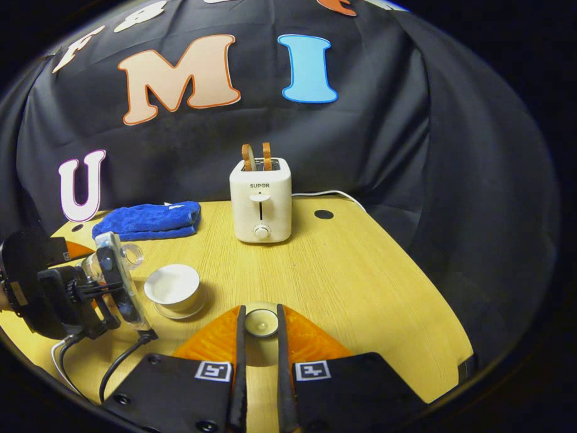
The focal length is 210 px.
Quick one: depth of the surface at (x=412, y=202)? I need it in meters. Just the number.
0.660
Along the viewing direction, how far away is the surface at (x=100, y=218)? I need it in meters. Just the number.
0.510
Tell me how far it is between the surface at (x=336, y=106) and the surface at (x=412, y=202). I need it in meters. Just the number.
0.467
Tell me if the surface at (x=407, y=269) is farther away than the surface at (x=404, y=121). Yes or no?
No
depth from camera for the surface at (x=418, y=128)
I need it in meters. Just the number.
0.535
